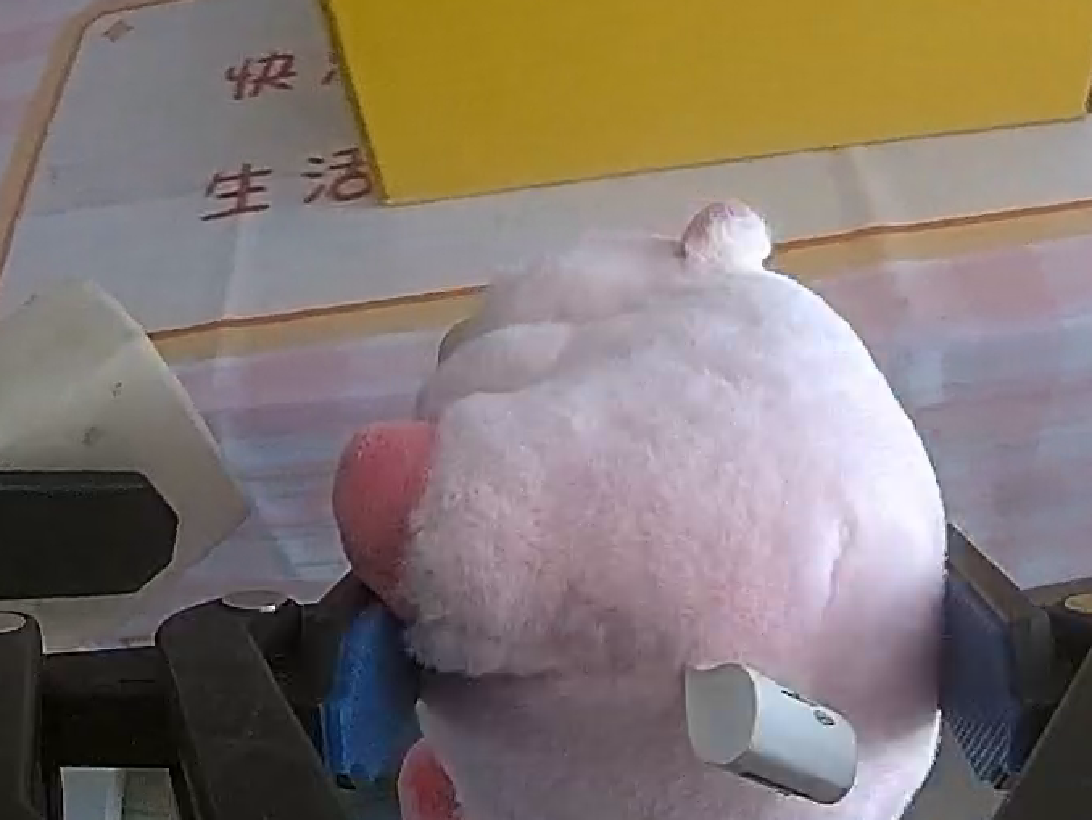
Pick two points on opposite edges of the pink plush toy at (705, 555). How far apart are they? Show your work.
Physical span ≈ 5.4 cm
Edge pixels: (403, 624), (942, 502)
Apparent span = sqrt((942 - 403)^2 + (624 - 502)^2) = 553 px
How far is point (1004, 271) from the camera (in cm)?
35.5
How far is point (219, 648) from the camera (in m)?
0.086
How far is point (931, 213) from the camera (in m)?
0.373
